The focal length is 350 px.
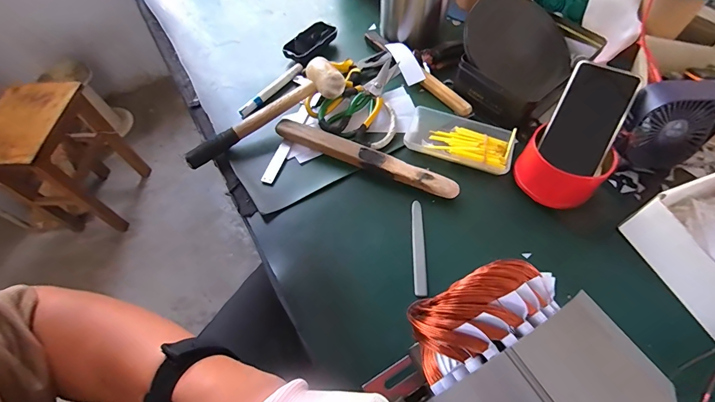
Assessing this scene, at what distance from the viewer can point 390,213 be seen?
470 mm

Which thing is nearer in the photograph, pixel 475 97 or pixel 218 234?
pixel 475 97

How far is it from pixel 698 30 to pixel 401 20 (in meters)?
0.512

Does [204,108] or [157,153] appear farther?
[157,153]

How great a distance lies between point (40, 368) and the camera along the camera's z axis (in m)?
0.250

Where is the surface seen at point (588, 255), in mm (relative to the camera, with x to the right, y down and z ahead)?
(296, 70, 445)

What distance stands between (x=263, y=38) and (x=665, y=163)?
2.307 feet

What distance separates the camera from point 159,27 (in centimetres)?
70.3

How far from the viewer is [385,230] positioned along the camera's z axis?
458mm

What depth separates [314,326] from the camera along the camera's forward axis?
40.4 centimetres

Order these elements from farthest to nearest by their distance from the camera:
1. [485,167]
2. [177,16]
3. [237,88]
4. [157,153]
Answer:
1. [157,153]
2. [177,16]
3. [237,88]
4. [485,167]

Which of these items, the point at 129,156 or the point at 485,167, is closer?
the point at 485,167

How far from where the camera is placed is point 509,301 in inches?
8.76

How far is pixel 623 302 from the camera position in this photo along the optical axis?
0.401 m

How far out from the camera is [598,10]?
1.981ft

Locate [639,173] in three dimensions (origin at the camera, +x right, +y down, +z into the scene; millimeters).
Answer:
(405, -40, 499)

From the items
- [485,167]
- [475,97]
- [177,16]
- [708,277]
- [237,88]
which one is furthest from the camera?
[177,16]

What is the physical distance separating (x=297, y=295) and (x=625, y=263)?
407mm

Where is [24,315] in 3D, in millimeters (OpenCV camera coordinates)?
(-254, 87, 265)

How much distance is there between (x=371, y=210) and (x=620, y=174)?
365 mm

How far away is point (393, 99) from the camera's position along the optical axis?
0.569 m

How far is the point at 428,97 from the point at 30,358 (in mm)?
567

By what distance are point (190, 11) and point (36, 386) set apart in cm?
72.6
